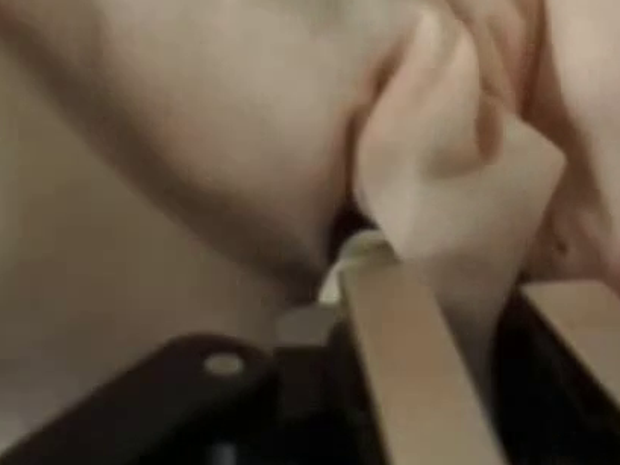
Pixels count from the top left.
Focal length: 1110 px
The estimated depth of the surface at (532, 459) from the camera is 5.4 inches.
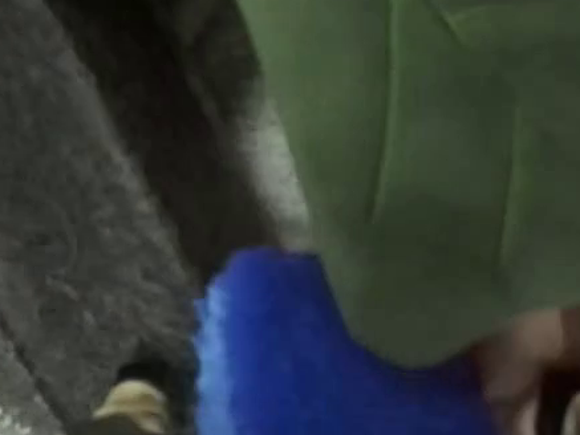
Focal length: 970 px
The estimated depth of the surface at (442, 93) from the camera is 3.8 inches.
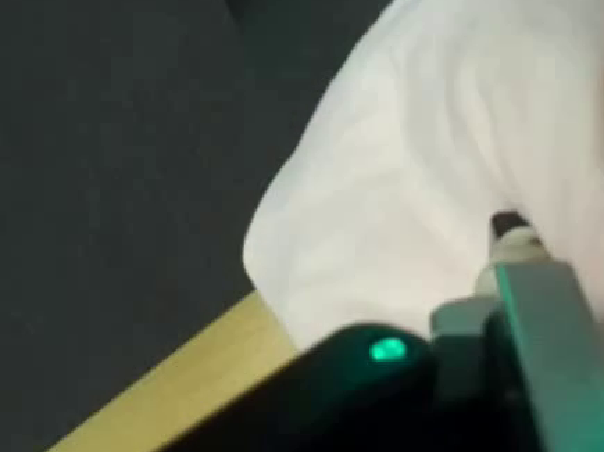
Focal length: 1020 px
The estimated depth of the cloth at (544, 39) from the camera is 6.3 inches.
